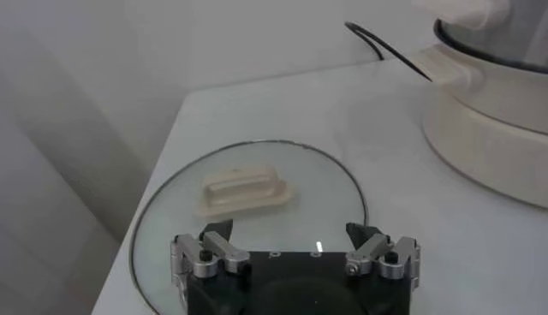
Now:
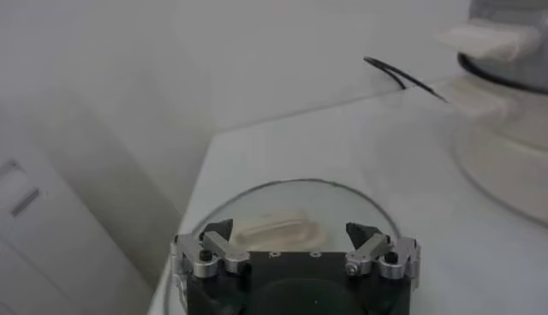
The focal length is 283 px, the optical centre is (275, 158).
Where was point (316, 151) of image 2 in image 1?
[290, 114]
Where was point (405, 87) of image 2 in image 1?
[383, 58]
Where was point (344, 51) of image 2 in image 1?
[326, 15]
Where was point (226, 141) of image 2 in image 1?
[199, 100]
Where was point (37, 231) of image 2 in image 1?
out of view
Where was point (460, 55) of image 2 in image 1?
[437, 22]
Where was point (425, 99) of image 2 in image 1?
[399, 72]
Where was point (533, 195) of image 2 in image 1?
[484, 163]
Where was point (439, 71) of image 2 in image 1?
[416, 45]
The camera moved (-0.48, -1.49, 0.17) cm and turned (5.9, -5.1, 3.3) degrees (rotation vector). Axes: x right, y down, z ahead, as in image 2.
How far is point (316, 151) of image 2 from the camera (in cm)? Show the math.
In image 1: (290, 114)
Lens distortion: small
Without the rotation = (290, 114) rotated by (-5.9, 5.1, -3.3) degrees = (313, 142)
Parallax in y = 142 − 151 = -9 px, too small to triangulate
Estimated depth ≈ 49.0 cm
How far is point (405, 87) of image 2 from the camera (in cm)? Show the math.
In image 1: (383, 58)
Lens distortion: small
Without the rotation = (383, 58) rotated by (-5.9, 5.1, -3.3) degrees = (404, 80)
Parallax in y = 80 − 87 = -7 px, too small to triangulate
Estimated depth ≈ 60.8 cm
